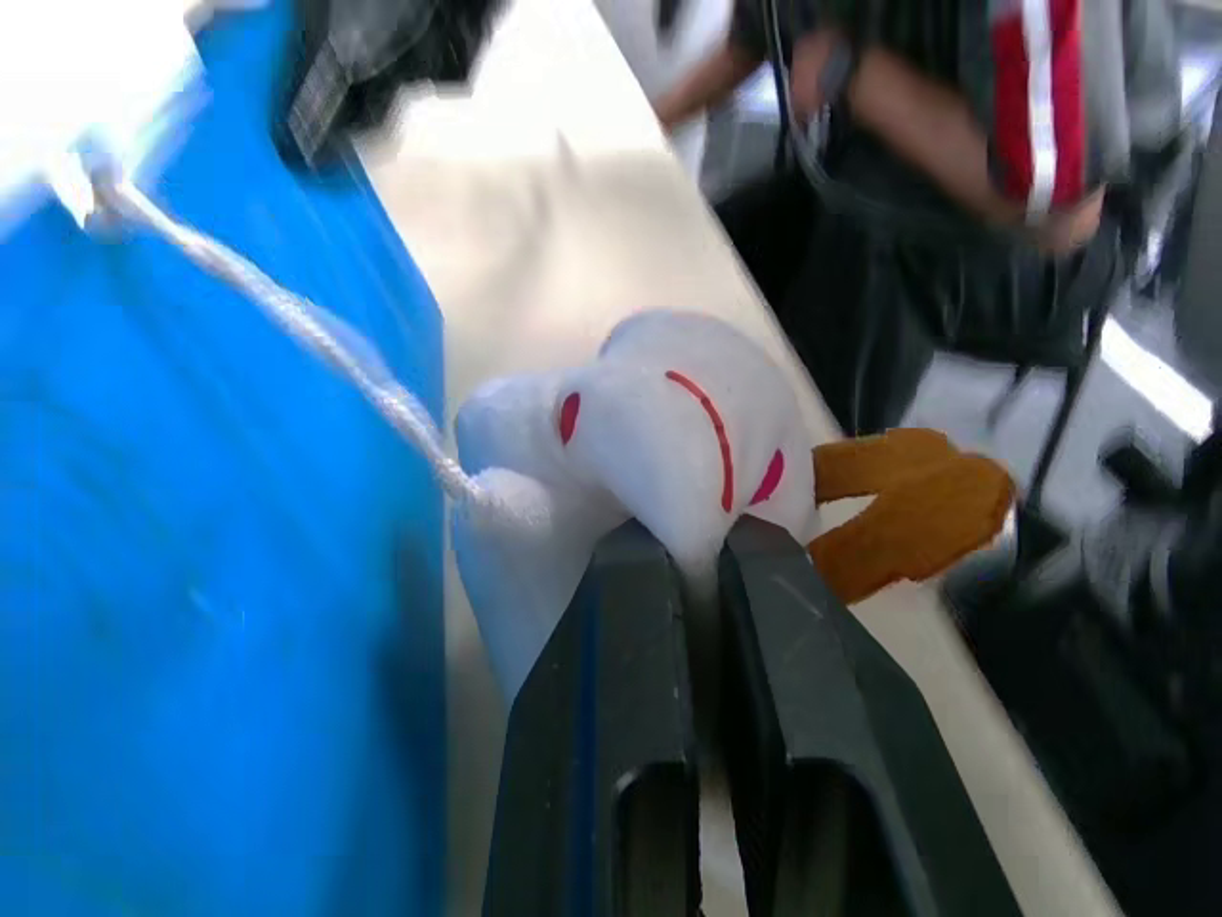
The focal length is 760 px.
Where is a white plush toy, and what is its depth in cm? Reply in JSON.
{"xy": [676, 434], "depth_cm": 8.3}
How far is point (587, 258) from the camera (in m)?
0.277
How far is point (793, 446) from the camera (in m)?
0.101
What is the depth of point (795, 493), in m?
0.098
